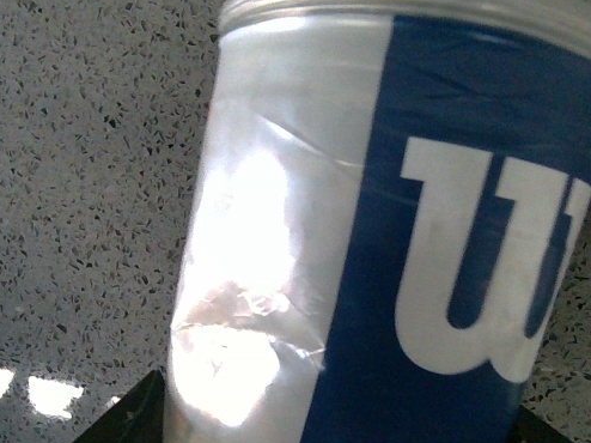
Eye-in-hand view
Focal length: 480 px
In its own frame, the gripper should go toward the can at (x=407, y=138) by 0 inches to the right and 2 inches up.
